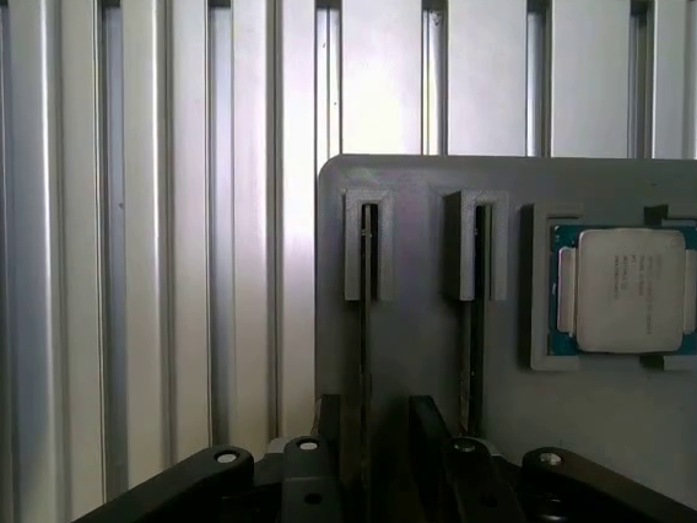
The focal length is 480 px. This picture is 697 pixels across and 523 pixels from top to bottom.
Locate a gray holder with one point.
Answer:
(513,183)

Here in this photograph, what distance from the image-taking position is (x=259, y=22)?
0.175 m

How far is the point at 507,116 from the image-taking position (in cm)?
18.0

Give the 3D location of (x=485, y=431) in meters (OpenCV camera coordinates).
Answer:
(0.049, 0.062, 0.175)

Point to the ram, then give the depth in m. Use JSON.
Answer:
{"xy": [367, 319], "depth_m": 0.163}

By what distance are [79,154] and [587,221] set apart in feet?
0.608

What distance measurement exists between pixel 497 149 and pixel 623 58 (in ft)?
0.197

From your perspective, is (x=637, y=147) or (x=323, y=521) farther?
(x=637, y=147)

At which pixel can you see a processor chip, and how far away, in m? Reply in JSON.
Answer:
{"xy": [627, 290], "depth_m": 0.164}

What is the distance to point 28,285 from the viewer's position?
17.1 cm

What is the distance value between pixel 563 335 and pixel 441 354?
0.138ft

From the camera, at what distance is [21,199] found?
6.72 inches

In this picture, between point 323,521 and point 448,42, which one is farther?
point 448,42

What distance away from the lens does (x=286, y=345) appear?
17.8 cm

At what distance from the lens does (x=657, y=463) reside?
18.1 centimetres

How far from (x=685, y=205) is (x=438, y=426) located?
12.0 centimetres

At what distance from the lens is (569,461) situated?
10.0cm

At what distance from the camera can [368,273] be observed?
0.151 m

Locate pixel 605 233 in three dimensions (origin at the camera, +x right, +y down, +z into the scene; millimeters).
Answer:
(86, -9, 163)
